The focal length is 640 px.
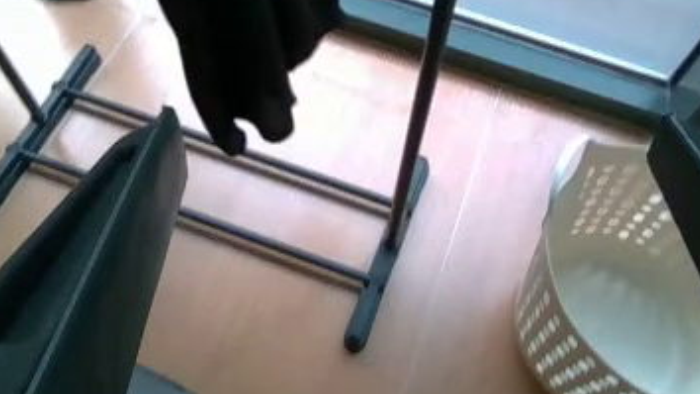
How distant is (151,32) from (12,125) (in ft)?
1.17

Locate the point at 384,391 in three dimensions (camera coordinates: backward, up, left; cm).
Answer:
(-112.0, -33.5, -5.8)

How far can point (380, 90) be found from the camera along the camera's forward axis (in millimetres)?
1374

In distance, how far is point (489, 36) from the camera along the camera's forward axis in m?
1.43

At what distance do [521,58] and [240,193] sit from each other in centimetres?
68.5

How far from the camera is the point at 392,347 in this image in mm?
1152

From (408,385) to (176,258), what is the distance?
48.0 cm

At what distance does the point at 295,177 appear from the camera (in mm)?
1272

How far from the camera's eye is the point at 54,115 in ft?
4.33

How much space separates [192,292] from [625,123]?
979mm

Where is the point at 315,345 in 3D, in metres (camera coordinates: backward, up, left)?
(-1.149, -0.263, 0.064)

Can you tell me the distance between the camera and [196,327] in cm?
115.0

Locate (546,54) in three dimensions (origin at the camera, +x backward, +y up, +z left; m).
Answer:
(-1.414, 0.321, -0.440)

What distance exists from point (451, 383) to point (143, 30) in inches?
39.75

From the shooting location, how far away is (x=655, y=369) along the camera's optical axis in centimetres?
109.6

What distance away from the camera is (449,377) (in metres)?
1.13

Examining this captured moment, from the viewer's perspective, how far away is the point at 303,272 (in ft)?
3.95

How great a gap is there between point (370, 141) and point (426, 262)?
0.28 meters
